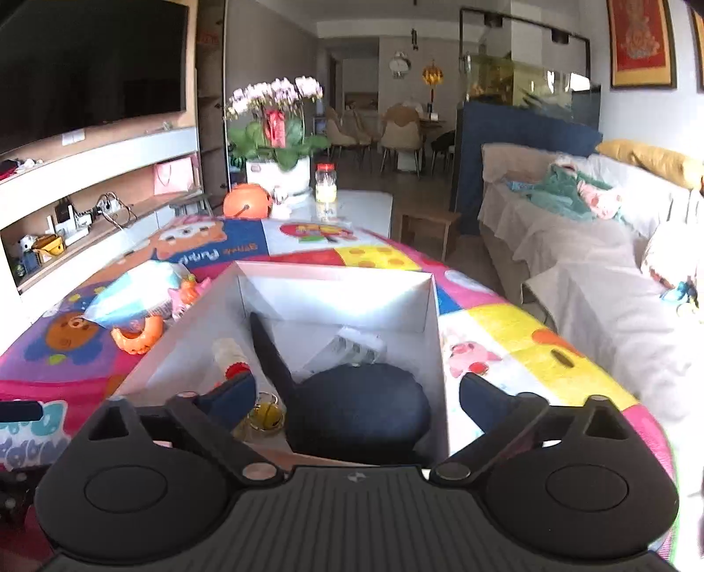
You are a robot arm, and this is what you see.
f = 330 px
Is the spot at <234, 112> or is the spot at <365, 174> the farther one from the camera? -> The spot at <365, 174>
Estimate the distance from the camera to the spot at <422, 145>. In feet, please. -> Roughly 11.7 feet
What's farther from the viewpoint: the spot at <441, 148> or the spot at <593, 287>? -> The spot at <441, 148>
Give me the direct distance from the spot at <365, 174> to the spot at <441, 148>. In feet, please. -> Roughly 3.2 feet
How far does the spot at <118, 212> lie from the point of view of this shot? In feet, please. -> Roughly 5.7 feet
